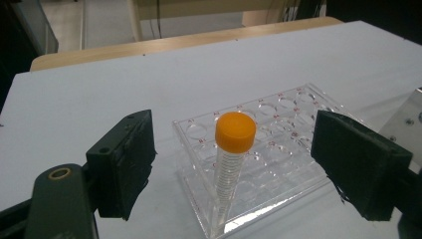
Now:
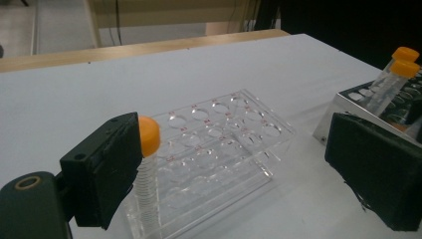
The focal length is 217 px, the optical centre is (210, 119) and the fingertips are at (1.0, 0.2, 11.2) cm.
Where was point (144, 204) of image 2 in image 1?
[224, 196]
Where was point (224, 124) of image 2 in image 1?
[293, 120]
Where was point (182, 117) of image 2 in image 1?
[250, 111]
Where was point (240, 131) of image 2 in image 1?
[310, 127]
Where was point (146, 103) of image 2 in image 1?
[202, 96]
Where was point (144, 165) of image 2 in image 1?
[231, 159]
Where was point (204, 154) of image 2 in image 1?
[276, 150]
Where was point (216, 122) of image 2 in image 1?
[284, 118]
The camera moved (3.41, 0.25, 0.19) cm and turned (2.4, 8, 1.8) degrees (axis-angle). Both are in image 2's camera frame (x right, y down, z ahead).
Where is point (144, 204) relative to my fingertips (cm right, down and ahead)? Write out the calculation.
In image 1: (224, 196)
Lens distortion: small
Corrected for the turn = (224, 196) rotated by (-2.4, -8, -1.8) degrees = (196, 206)
Parallax in x = 196 − 144 = 52 px
Pixels from centre = 196 − 210 = -14 px
Depth = (focal length × move right − pixels from centre × move ahead) / parallax = (217 × 3.41 − (-14) × 0.19) / 52 = (739.97 − (-2.66)) / 52 = 742.63 / 52 = 14.3 cm
Right of the camera = (x − centre x) × depth / focal length = (144 − 210) × 14.3 / 217 = -4.3 cm
Down from the camera = (y − centre y) × depth / focal length = (204 − 119) × 14.3 / 217 = 5.6 cm
From the fingertips = (right, down, depth) − fingertips = (-4.3, 5.6, 14.3) − (1.0, 0.2, 11.2) = (-5.3, 5.4, 3.1) cm
Between the fingers? no
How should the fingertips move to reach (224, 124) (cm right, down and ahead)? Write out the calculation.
In image 1: (293, 120)
Lens distortion: small
Corrected for the turn = (293, 120) rotated by (-2.4, -8, -1.8) degrees = (260, 127)
Parallax in x = 260 − 224 = 36 px
Pixels from centre = 260 − 210 = 50 px
Depth = (focal length × move right − pixels from centre × move ahead) / parallax = (217 × 3.41 − 50 × 0.19) / 36 = (739.97 − 9.5) / 36 = 730.47 / 36 = 20.3 cm
Right of the camera = (x − centre x) × depth / focal length = (224 − 210) × 20.3 / 217 = 1.3 cm
Down from the camera = (y − centre y) × depth / focal length = (124 − 119) × 20.3 / 217 = 0.5 cm
From the fingertips = (right, down, depth) − fingertips = (1.3, 0.5, 20.3) − (1.0, 0.2, 11.2) = (0.3, 0.3, 9.1) cm
Between the fingers? no
